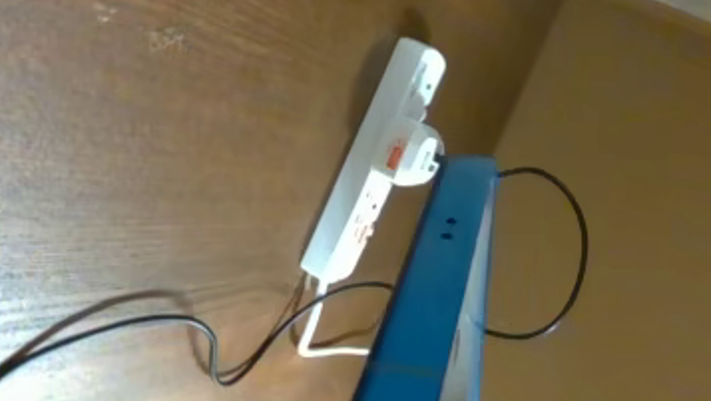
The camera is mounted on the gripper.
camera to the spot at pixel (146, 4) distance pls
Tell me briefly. 29.6 cm, roughly.
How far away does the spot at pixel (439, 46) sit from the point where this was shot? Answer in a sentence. The camera is 57.5 cm from the spot at pixel (439, 46).
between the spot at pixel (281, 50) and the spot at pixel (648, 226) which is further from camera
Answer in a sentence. I'd go with the spot at pixel (648, 226).
